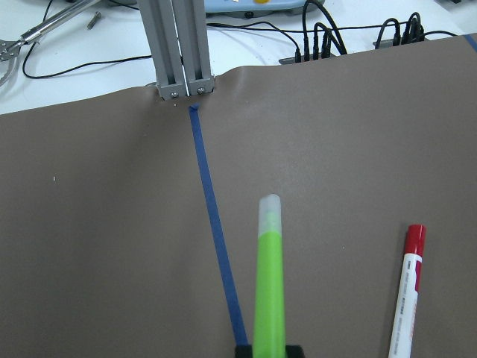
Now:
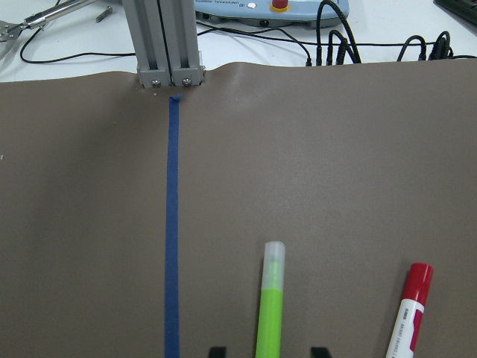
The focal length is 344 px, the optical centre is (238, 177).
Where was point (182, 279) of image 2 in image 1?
[232, 261]
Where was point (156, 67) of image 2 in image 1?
[174, 81]
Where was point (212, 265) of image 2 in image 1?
[253, 247]
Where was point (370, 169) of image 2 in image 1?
[367, 151]
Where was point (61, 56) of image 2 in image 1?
[63, 68]
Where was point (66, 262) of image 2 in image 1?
[136, 260]
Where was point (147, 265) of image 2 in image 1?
[201, 253]
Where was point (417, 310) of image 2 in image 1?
[417, 261]
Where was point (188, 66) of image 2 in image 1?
[201, 76]
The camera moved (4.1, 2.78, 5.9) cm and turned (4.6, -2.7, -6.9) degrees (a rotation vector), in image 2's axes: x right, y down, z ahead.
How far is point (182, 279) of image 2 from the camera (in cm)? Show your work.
In image 1: (232, 261)
Lens distortion: small
With the camera's turn undone = (232, 261) rotated by (-4.6, 2.7, 6.9) degrees = (236, 290)
Parallax in x = 236 − 182 = 54 px
Pixels from centre = 236 − 238 = -2 px
Depth = (focal length × move right − pixels from centre × move ahead) / parallax = (344 × 4.1 − (-2) × 5.9) / 54 = (1410.4 − (-11.8)) / 54 = 1422.2 / 54 = 26.3 cm
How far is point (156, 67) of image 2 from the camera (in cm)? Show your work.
In image 1: (174, 81)
Lens distortion: small
With the camera's turn undone = (174, 81) rotated by (-4.6, 2.7, 6.9) degrees = (202, 105)
Parallax in x = 202 − 156 = 46 px
Pixels from centre = 202 − 238 = -36 px
Depth = (focal length × move right − pixels from centre × move ahead) / parallax = (344 × 4.1 − (-36) × 5.9) / 46 = (1410.4 − (-212.4)) / 46 = 1622.8 / 46 = 35.3 cm
